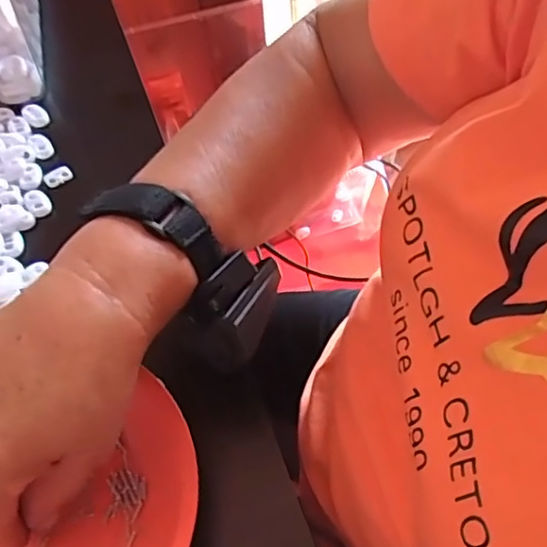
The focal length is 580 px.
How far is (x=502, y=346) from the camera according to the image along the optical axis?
0.195 metres

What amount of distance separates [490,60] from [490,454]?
17.2cm

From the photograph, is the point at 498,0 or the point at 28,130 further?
the point at 28,130

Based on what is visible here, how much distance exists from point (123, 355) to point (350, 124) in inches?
7.40

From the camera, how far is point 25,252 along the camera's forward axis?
1.383 ft

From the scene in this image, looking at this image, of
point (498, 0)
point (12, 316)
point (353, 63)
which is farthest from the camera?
point (353, 63)

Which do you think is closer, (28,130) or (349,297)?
(28,130)

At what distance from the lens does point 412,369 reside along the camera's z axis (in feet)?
0.776

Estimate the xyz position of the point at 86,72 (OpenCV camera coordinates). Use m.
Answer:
(-0.149, -0.160, 0.535)

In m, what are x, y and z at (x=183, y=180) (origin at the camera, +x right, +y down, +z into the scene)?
(-0.042, -0.043, 0.307)

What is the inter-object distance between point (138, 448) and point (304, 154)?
0.190 meters

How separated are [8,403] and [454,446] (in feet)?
0.588

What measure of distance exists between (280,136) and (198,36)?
0.689 m

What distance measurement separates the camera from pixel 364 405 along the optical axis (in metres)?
0.302

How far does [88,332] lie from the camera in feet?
0.846

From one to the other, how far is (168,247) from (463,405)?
6.09 inches

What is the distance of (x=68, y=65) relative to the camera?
536 millimetres

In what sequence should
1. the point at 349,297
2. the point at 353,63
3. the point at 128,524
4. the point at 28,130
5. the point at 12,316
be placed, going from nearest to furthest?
the point at 12,316 < the point at 128,524 < the point at 353,63 < the point at 28,130 < the point at 349,297

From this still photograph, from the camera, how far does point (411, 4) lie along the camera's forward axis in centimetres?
28.2

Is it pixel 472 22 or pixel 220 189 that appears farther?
pixel 220 189

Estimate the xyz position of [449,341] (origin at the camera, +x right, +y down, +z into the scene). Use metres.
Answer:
(0.070, 0.027, 0.220)

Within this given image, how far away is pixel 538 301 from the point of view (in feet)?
0.631

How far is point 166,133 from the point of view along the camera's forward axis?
32.55 inches
